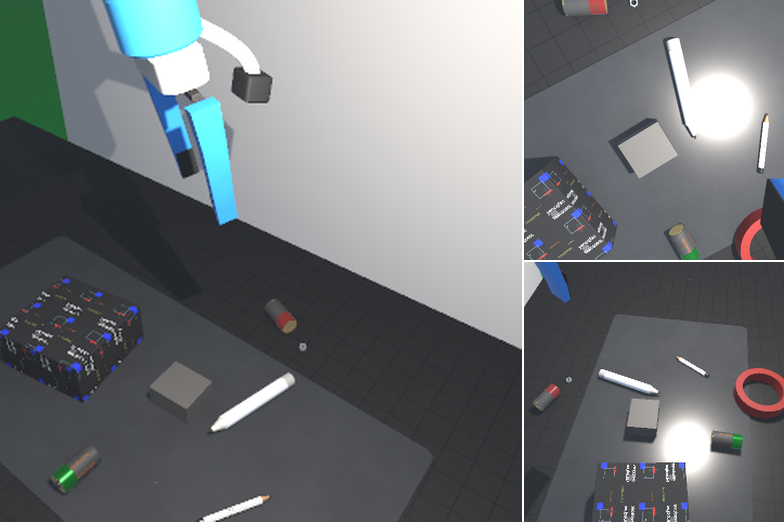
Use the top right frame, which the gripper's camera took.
Is the gap between the camera and the nut @ (633, 5) smaller than 50 centimeters? Write 1 for yes and 0 for no.
1
How far do you reckon the marker @ (682, 84) is from the block @ (647, 148)? [centimeters] Leave out the unit.
9.4
Could you tell me how far apart the pencil @ (763, 145) and the battery @ (584, 7) really are? [centimeters] Leave out the unit.
29.5
i need the depth for the point at (749, 183)
[centimeters] Leave out the unit.
41.0
